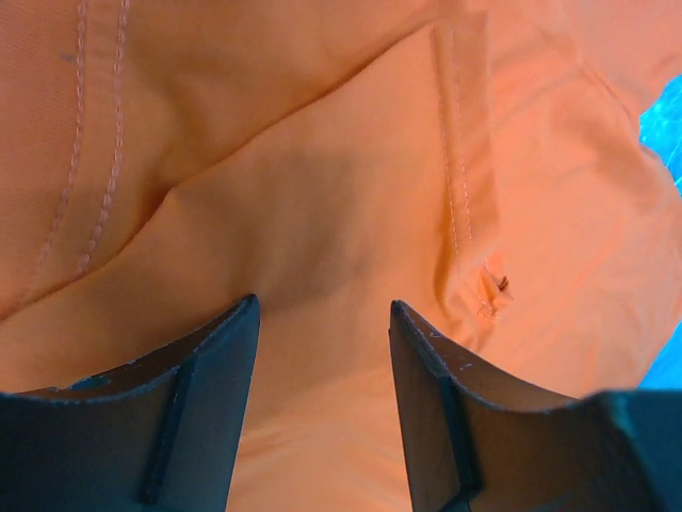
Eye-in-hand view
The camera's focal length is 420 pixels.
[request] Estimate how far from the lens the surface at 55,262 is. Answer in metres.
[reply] I'd estimate 0.113 metres.
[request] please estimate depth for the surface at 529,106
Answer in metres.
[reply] It's about 0.191 metres away.
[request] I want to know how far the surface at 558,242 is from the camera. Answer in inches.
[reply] 10.1 inches or so.
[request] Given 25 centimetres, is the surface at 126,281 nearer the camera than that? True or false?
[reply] true
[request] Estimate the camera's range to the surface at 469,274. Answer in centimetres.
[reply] About 21.9 centimetres from the camera.
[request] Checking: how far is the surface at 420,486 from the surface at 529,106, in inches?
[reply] My estimate is 6.7 inches.
